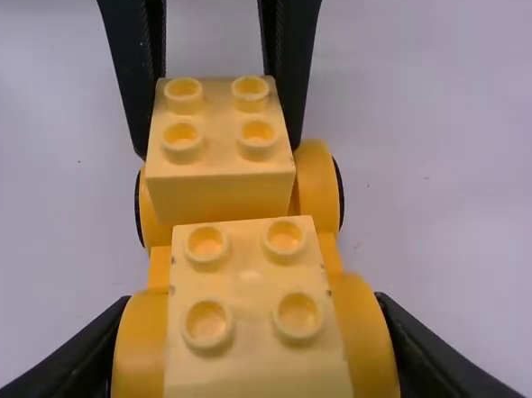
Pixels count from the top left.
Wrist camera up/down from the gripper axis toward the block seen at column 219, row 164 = up
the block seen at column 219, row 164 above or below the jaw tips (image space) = above
